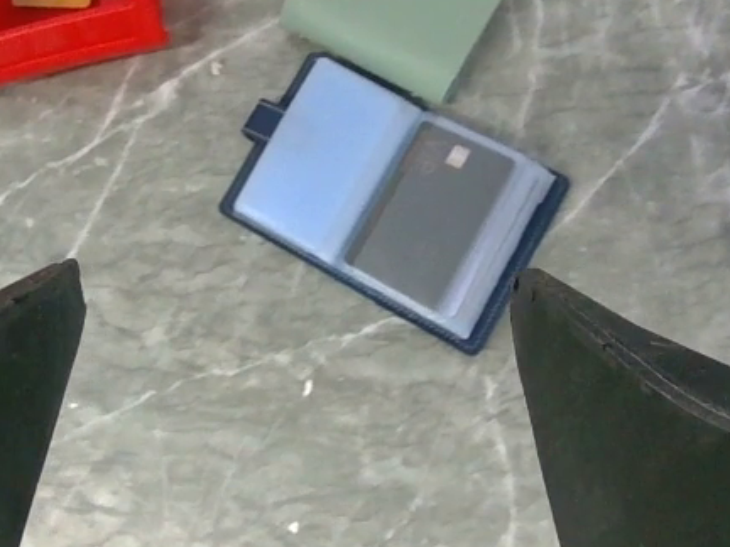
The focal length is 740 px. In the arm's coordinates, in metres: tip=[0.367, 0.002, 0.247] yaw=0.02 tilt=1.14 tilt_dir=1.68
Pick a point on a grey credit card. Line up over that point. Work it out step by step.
Grey credit card: at (414, 240)
Spot straight below the gripper: (399, 341)
Offset right in the image ≈ 0.010 m
Offset up in the image ≈ 0.049 m
Image right, in the arm's axes = (cos(yaw), sin(yaw)) = (cos(0.02), sin(0.02)) = (1.000, 0.020)
Image up, in the arm's axes = (-sin(yaw), cos(yaw)) = (-0.020, 1.000)
Move = offset right * image right + offset up * image up = 0.010 * (1.000, 0.020) + 0.049 * (-0.020, 1.000) = (0.009, 0.049) m
Target = tip + move = (0.367, 0.002) + (0.009, 0.049) = (0.376, 0.051) m
Distance to move = sqrt(0.009^2 + 0.049^2) = 0.050 m
Lined up already (within 0.02 m)? 0.050 >= 0.02, so no
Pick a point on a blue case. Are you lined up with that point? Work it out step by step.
Blue case: at (340, 139)
Spot straight below the gripper: (399, 341)
Offset right in the image ≈ -0.027 m
Offset up in the image ≈ 0.104 m
Image right, in the arm's axes = (cos(yaw), sin(yaw)) = (cos(0.02), sin(0.02)) = (1.000, 0.020)
Image up, in the arm's axes = (-sin(yaw), cos(yaw)) = (-0.020, 1.000)
Move = offset right * image right + offset up * image up = -0.027 * (1.000, 0.020) + 0.104 * (-0.020, 1.000) = (-0.029, 0.103) m
Target = tip + move = (0.367, 0.002) + (-0.029, 0.103) = (0.338, 0.105) m
Distance to move = sqrt((-0.029)^2 + 0.103^2) = 0.107 m
Lined up (within 0.02 m)? 0.107 >= 0.02, so no
